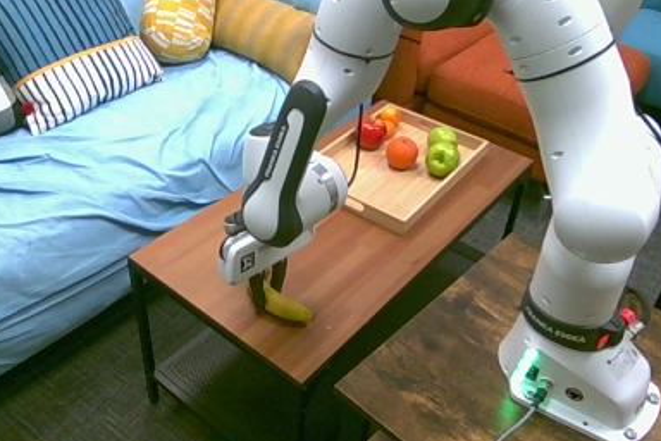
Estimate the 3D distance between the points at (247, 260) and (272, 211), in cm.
18.9
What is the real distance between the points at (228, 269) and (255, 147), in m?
0.209
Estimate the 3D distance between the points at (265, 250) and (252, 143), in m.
0.200
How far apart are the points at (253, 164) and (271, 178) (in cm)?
10.7
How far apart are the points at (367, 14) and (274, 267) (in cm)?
51.9
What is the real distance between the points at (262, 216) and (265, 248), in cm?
18.7
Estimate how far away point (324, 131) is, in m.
0.901
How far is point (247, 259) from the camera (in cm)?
112.5
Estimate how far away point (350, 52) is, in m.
0.877
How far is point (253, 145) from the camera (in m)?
1.053
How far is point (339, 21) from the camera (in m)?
0.865
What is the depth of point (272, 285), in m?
1.225
